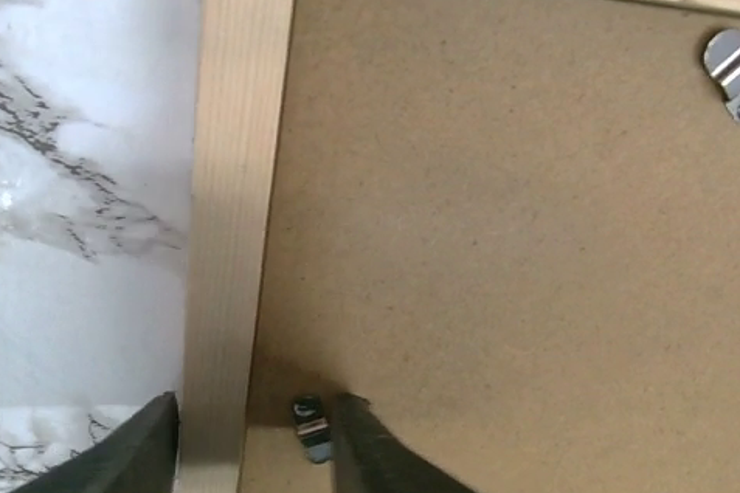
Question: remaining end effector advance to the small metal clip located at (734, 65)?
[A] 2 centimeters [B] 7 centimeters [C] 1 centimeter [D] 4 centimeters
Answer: D

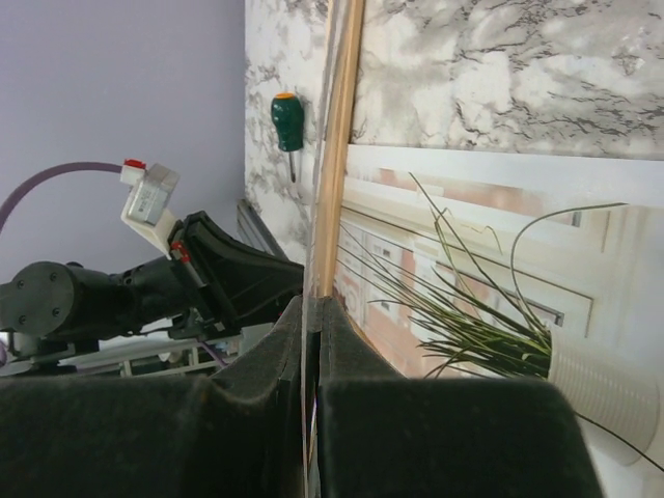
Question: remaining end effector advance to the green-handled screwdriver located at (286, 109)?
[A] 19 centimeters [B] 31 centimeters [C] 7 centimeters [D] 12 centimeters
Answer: B

